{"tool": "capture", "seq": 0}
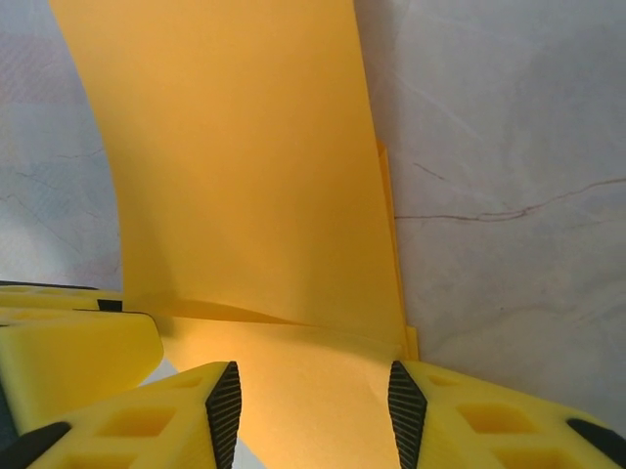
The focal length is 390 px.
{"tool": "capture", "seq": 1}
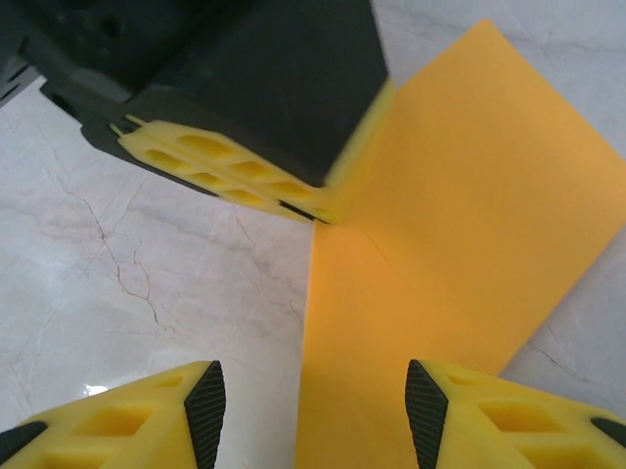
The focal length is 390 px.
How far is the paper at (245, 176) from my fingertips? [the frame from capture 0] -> 5.5 cm
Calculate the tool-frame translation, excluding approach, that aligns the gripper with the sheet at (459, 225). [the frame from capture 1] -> 5.8 cm to the right, 0.9 cm up
